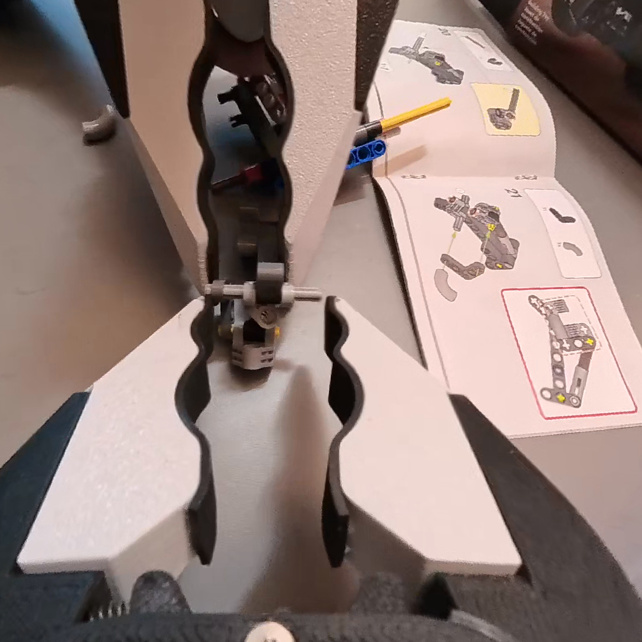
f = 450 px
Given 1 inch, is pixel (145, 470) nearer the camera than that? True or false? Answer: False.
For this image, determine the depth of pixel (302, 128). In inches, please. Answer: 5.4 inches.
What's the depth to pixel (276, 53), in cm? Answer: 13.3 centimeters from the camera.
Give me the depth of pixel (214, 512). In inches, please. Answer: I'd estimate 5.6 inches.
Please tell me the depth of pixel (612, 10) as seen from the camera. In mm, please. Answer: 267 millimeters, roughly.
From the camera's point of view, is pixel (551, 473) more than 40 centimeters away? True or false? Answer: False.
